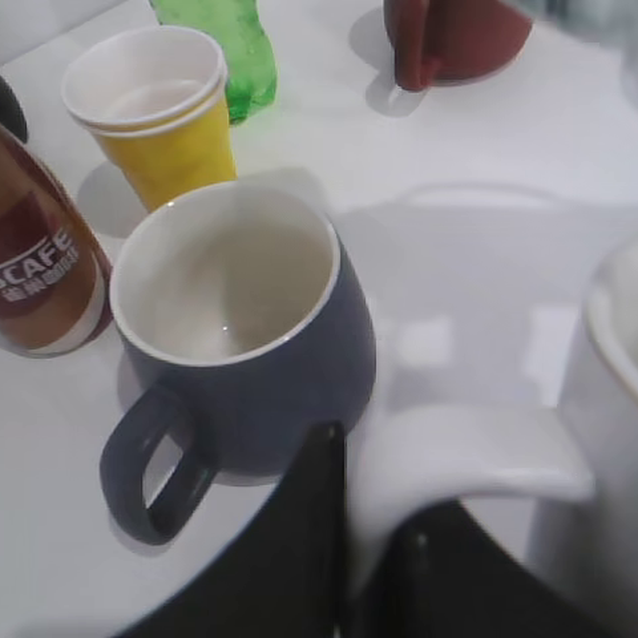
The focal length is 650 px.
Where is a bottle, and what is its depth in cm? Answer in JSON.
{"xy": [3, 229], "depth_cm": 24.9}
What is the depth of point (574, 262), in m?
0.302
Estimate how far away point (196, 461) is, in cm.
23.6
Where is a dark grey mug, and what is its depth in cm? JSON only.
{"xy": [239, 306], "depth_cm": 27.8}
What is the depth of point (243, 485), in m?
0.255
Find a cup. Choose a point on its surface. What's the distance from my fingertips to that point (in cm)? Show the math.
Where the fingertips would meet: at (359, 489), depth ≈ 12.0 cm
Cup: at (148, 89), depth ≈ 31.6 cm
Forward = object depth - fingertip depth = 31.6 - 12.0 = 19.6 cm
Right of the fingertips ≈ -9.7 cm
Down from the fingertips ≈ -13.4 cm
Total distance = sqrt(forward^2 + right^2 + down^2) = sqrt(19.6^2 + (-9.7)^2 + (-13.4)^2) = 25.6 cm
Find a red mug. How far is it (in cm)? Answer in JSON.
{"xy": [448, 40], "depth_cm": 36.5}
